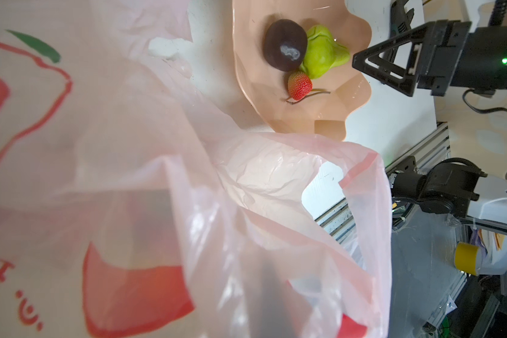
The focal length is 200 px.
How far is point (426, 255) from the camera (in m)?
0.589
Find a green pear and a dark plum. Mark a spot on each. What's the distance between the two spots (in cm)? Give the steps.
Green pear: pixel (327, 55), depth ≈ 31.5 cm
Dark plum: pixel (285, 38), depth ≈ 28.7 cm
Offset across the image ≈ 7.0 cm
Depth offset = 31.5 - 28.7 = 2.8 cm
Total distance = sqrt(offset across the image^2 + depth offset^2) = sqrt(7.0^2 + 2.8^2) = 7.5 cm
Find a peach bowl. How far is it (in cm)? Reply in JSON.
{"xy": [303, 0], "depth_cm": 31.1}
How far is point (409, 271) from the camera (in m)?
0.549
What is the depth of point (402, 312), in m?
0.545
